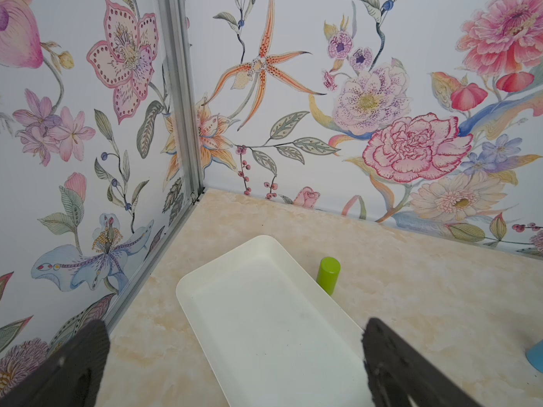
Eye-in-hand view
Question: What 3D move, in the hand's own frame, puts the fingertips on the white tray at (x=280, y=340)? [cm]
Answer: 6.2 cm to the right; 26.3 cm down; 17.7 cm forward

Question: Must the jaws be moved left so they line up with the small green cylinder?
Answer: no

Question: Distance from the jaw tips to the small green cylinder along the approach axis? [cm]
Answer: 23.4 cm

